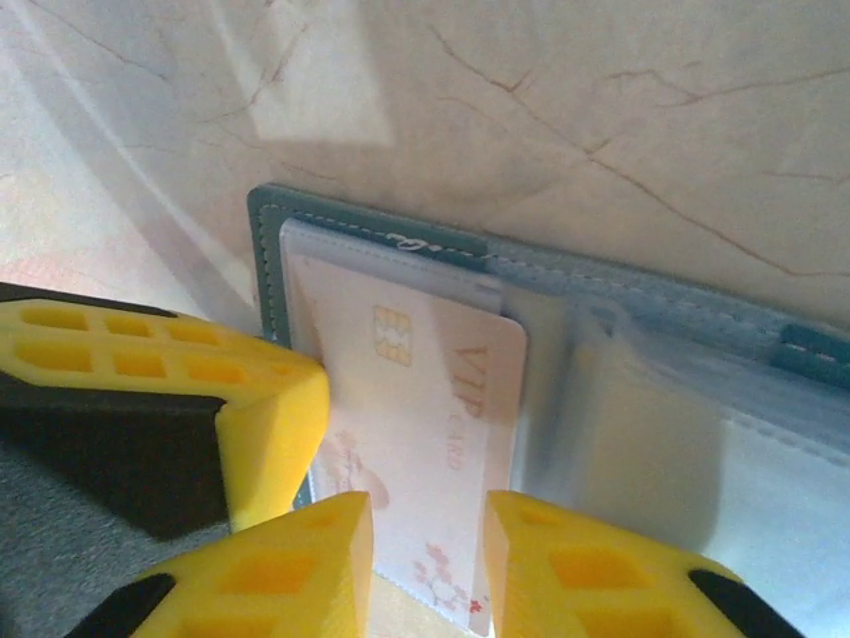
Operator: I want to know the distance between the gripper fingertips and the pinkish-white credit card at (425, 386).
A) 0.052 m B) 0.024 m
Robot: B
